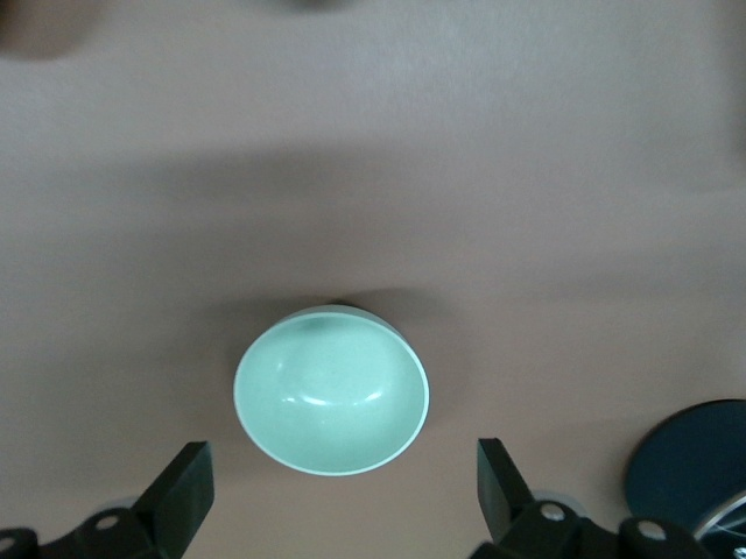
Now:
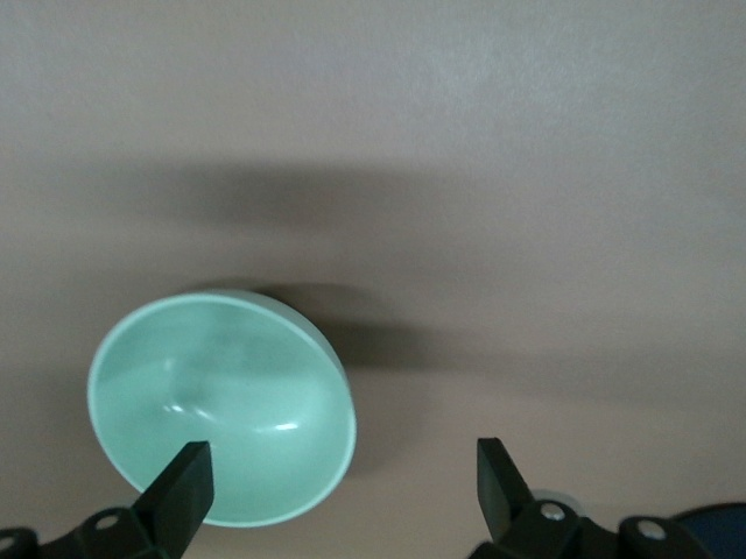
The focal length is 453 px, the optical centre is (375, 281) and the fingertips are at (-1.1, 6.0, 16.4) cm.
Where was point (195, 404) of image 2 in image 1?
[302, 394]
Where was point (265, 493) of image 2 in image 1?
[365, 448]
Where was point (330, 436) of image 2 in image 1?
[408, 397]
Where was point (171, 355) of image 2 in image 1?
[281, 360]
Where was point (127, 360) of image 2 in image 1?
[254, 371]
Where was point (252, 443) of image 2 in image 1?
[350, 414]
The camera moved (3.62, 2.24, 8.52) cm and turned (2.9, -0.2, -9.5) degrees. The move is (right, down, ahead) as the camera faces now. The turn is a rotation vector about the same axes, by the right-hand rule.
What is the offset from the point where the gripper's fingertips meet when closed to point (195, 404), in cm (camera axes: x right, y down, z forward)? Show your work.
In image 1: (302, 394)
Lens distortion: small
With the camera's turn undone = (302, 394) rotated by (-2.9, 0.2, 9.5) degrees = (283, 405)
Shift in x = 283 - 195 = 88 px
Pixels from centre = 283 - 375 = -92 px
Depth = (focal length * move right - pixels from centre * move ahead) / shift = (453 * 3.62 - (-92) * 8.52) / 88 = (1639.86 - (-783.84)) / 88 = 2423.7 / 88 = 27.5 cm
Right of the camera ~ -11.1 cm
Down from the camera ~ 7.6 cm
From the fingertips = (right, down, depth) - fingertips = (-11.1, 7.6, 27.5) - (-1.1, 6.0, 16.4) = (-10.0, 1.6, 11.1) cm
Between the fingers? no
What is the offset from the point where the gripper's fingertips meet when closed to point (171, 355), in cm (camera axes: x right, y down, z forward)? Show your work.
In image 1: (281, 360)
Lens distortion: small
With the camera's turn undone = (281, 360) rotated by (-2.9, 0.2, 9.5) degrees = (268, 367)
Shift in x = 268 - 171 = 97 px
Pixels from centre = 268 - 375 = -107 px
Depth = (focal length * move right - pixels from centre * move ahead) / shift = (453 * 3.62 - (-107) * 8.52) / 97 = (1639.86 - (-911.64)) / 97 = 2551.5 / 97 = 26.3 cm
Right of the camera = (x - centre x) * depth / focal length = (171 - 375) * 26.3 / 453 = -11.8 cm
Down from the camera = (y - centre y) * depth / focal length = (355 - 281) * 26.3 / 453 = 4.3 cm
From the fingertips = (right, down, depth) - fingertips = (-11.8, 4.3, 26.3) - (-1.1, 6.0, 16.4) = (-10.7, -1.7, 9.9) cm
Between the fingers? no
